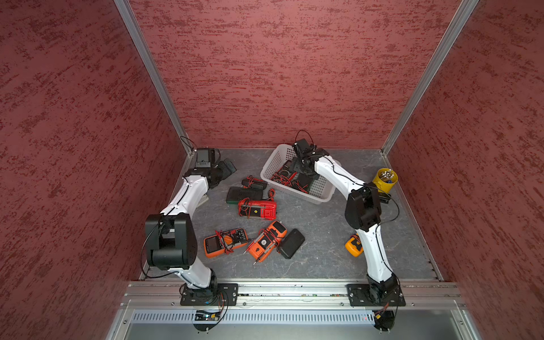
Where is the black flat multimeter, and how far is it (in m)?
(292, 241), 0.856 m
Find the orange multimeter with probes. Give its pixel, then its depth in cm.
(267, 239), 84.5 cm
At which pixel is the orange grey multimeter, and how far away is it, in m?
(219, 244), 0.829 m
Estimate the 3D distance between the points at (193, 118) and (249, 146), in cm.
34.3
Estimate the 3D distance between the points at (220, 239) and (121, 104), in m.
0.61
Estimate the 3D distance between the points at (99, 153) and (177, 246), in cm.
44.2
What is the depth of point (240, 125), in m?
1.14
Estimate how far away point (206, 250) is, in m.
0.81
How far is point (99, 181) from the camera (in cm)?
64.0
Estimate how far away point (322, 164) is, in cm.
69.8
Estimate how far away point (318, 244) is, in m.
0.88
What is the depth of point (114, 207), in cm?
69.8
